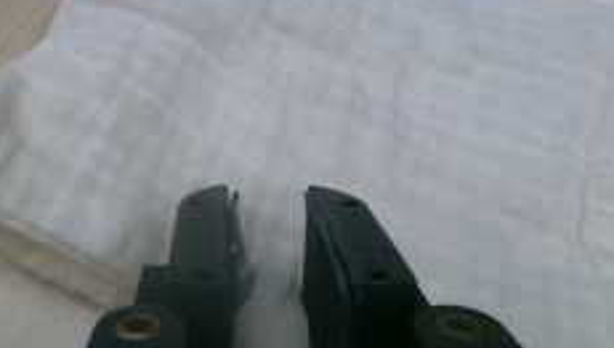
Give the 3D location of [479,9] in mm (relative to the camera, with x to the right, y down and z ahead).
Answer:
(46, -45, 170)

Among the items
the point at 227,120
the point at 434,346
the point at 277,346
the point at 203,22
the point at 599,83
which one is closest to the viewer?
the point at 434,346

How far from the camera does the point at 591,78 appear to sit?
166mm

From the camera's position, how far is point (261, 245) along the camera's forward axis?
10.0cm

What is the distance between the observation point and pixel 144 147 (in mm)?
102

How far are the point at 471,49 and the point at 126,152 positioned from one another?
0.10m

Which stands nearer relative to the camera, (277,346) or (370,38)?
(277,346)

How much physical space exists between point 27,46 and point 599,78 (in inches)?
5.76

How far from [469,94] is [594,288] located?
58 mm

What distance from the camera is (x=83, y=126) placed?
0.321 ft

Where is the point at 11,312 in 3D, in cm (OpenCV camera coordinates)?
(-5.5, 2.6, 10.0)

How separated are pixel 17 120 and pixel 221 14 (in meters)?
0.06

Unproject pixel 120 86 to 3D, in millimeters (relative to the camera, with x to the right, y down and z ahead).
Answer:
(-39, -18, 116)

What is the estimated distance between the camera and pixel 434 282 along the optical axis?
10.6 centimetres

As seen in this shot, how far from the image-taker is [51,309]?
103 millimetres

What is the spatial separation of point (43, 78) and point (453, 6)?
0.11 meters

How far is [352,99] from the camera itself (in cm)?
14.2

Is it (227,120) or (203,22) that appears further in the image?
(203,22)

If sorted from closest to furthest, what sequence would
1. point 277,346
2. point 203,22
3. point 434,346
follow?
point 434,346
point 277,346
point 203,22

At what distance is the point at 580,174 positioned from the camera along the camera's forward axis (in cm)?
14.7

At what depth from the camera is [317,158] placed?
117 mm

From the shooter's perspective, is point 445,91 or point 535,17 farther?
point 535,17
